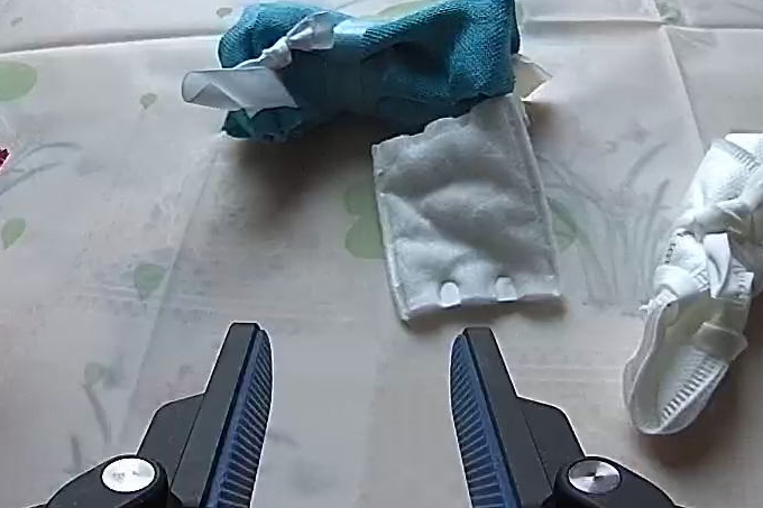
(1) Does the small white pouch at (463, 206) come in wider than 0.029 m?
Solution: yes
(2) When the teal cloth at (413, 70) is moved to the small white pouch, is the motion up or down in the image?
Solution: down
